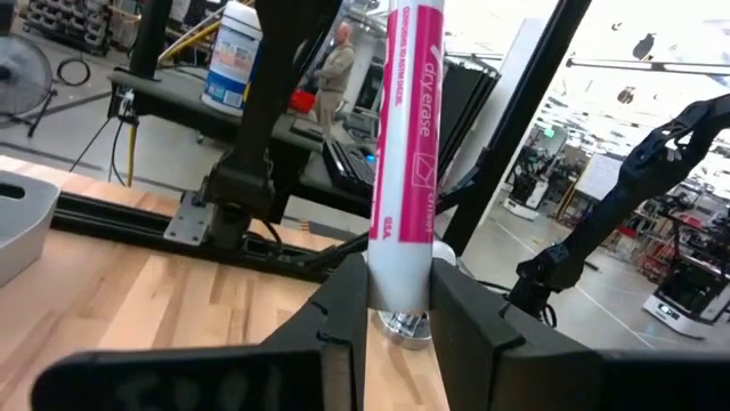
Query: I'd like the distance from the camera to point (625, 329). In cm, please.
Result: 328.0 centimetres.
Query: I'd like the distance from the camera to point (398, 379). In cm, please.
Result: 46.5 centimetres.
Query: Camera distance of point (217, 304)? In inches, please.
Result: 18.2 inches.
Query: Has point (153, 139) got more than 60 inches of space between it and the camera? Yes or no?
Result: Yes.
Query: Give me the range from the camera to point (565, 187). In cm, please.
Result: 478.0 centimetres.
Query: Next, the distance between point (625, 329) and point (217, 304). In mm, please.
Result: 3887 millimetres.
